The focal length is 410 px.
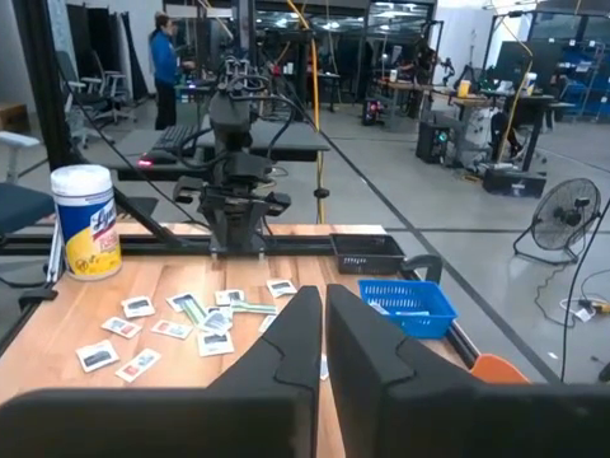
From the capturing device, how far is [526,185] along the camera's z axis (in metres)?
4.303

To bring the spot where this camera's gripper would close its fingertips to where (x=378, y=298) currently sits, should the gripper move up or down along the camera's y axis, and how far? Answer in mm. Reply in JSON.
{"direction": "down", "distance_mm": 112}

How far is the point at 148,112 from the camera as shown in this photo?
18.865 feet

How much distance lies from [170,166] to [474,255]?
240.2cm

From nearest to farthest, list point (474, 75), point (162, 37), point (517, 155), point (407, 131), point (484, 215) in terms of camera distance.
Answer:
point (484, 215), point (162, 37), point (517, 155), point (474, 75), point (407, 131)

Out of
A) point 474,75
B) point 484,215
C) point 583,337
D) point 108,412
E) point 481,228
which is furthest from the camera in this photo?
point 474,75

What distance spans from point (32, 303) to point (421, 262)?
776 mm

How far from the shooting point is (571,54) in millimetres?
5689

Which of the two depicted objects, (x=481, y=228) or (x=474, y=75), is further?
(x=474, y=75)

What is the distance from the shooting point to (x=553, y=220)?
2.932m

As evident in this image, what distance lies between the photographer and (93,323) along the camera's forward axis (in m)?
0.679

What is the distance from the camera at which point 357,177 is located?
14.883ft

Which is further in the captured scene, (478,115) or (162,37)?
(478,115)

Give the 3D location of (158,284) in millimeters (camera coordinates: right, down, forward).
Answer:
(-294, 110, 807)

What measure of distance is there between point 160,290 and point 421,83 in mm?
5685

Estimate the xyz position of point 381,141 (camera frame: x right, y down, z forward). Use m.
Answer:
(1.127, -1.286, 6.145)

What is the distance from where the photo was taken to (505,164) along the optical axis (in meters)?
4.616

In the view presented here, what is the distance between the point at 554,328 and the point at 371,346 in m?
2.598

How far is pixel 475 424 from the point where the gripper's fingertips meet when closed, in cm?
7.2

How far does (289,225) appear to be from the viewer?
1114mm

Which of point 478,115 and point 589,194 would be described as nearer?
point 589,194

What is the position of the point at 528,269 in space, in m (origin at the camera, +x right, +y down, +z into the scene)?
(1.521, 0.274, 2.870)

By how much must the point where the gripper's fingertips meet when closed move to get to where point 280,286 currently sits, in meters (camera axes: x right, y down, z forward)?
(-0.056, 0.098, 0.724)

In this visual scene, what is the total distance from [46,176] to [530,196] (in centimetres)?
477.2

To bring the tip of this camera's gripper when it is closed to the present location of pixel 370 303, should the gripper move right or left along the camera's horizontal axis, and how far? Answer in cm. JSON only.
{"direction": "right", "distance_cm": 11.8}

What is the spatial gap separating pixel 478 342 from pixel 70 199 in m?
1.981

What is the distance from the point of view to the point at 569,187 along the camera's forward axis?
2869 mm
